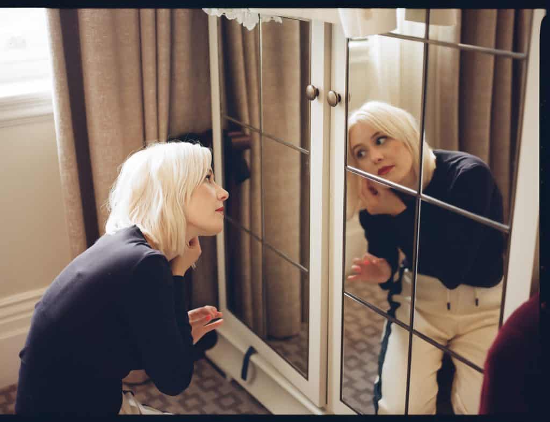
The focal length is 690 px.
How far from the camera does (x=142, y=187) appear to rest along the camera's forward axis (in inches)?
60.1

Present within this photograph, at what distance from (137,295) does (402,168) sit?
63 cm

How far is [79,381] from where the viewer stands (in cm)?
146

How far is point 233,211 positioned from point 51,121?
0.61 meters

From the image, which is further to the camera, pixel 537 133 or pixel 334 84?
pixel 334 84

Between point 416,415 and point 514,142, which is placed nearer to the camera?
point 514,142

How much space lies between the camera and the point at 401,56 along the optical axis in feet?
4.78

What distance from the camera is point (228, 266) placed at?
7.50 ft

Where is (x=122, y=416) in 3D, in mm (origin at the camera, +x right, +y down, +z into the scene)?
(-363, 489, 1647)

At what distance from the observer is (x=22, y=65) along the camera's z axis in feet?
7.05

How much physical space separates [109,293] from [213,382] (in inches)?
36.4

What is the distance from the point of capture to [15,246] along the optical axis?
2146 mm

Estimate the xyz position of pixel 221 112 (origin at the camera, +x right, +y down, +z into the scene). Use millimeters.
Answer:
(-162, -296, 2088)

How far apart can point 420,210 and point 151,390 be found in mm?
1157

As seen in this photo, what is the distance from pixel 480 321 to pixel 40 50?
1560 millimetres

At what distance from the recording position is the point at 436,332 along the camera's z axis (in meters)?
1.57

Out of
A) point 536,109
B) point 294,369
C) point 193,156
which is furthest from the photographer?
point 294,369

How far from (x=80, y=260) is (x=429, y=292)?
769mm

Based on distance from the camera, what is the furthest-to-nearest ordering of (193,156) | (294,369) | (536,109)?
1. (294,369)
2. (193,156)
3. (536,109)

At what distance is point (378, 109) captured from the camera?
1.58 meters

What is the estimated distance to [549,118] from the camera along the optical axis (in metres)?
1.18

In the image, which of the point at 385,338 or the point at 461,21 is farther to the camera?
the point at 385,338

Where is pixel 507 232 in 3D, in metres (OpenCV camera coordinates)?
(0.43, 0.04, 1.30)
